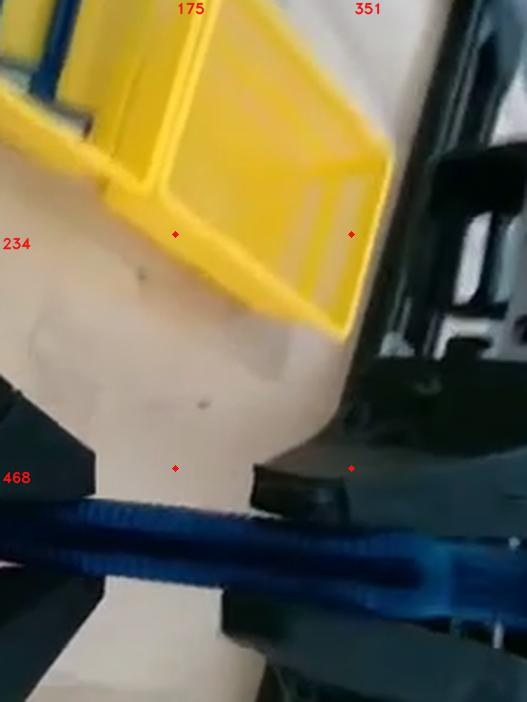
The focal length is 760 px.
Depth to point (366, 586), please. 8.6 cm
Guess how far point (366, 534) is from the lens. 8.9 cm
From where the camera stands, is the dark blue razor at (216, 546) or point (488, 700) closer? the dark blue razor at (216, 546)
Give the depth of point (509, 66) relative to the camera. 65.0 cm
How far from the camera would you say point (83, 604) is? 9.2 cm
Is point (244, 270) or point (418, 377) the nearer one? point (418, 377)
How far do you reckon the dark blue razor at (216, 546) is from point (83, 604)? 2.0 cm
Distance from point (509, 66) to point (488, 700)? 62.3 cm
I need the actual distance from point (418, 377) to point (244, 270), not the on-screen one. 25.3 cm
